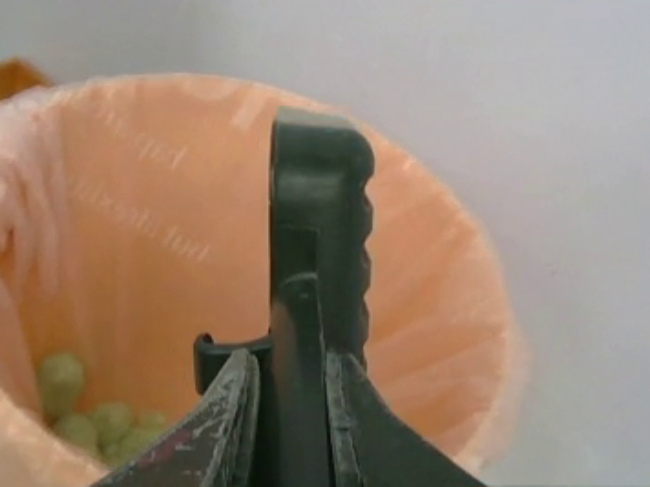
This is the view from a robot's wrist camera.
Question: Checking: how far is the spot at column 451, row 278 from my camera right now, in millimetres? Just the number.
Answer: 336

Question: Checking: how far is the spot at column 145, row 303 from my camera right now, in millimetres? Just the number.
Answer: 394

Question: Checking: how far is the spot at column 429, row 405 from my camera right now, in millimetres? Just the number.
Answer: 296

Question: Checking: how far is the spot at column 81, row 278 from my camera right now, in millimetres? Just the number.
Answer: 358

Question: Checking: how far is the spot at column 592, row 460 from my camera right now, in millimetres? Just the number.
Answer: 475

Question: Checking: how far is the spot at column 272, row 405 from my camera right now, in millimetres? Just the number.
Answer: 120

